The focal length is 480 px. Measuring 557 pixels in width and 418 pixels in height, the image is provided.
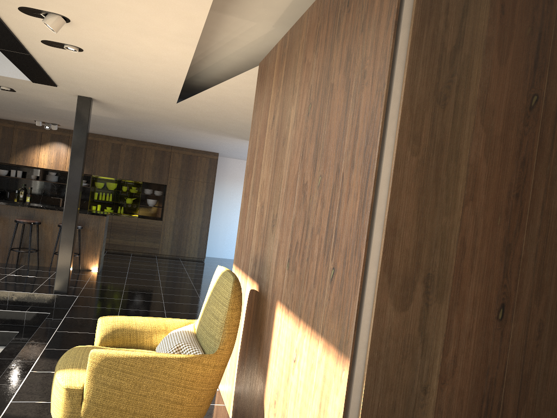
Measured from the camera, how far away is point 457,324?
5.96 ft

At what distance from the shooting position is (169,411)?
2597mm

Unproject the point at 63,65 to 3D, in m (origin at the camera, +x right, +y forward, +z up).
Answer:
(-2.20, 4.92, 1.54)

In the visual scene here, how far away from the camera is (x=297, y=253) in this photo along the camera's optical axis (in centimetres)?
242

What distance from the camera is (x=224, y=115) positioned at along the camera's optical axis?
662 cm

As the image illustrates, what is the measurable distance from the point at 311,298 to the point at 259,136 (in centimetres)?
179

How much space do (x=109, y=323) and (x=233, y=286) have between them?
0.97 metres

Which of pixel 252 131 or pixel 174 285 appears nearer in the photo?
pixel 252 131

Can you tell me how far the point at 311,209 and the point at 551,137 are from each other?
1.04 m

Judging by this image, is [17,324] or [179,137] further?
[179,137]

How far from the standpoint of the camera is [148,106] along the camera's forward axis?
6.68 meters

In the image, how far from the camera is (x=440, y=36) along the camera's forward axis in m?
1.74

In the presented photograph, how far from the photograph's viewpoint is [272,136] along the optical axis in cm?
324

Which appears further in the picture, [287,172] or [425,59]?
[287,172]

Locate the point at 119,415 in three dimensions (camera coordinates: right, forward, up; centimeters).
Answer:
(-83, 253, -104)

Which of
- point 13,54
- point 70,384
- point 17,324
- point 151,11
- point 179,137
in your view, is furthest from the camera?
point 179,137

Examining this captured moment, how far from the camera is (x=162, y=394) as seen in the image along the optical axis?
8.46 feet

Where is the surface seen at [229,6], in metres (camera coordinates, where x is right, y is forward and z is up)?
(-0.37, 3.69, 1.60)

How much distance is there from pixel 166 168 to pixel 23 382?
27.7 feet

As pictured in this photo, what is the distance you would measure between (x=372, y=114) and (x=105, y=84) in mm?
4611

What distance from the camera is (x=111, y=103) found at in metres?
6.84

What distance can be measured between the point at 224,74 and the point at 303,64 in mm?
3159

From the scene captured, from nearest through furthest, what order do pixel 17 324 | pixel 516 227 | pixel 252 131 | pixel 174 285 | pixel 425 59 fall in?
1. pixel 425 59
2. pixel 516 227
3. pixel 252 131
4. pixel 17 324
5. pixel 174 285
